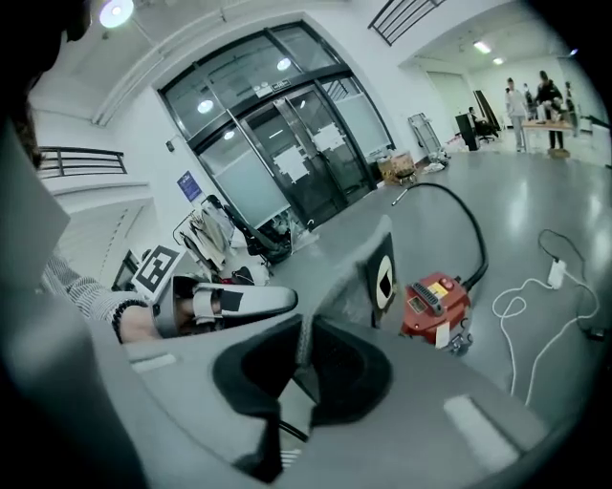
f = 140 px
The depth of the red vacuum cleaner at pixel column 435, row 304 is 0.32 m.
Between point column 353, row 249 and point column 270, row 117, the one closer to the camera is point column 353, row 249.
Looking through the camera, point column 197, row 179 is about 1.88 m away.
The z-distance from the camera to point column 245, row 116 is 1.92 m.
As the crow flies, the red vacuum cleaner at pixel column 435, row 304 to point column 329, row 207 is 2.58 m.
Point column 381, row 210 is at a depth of 1.95 m.
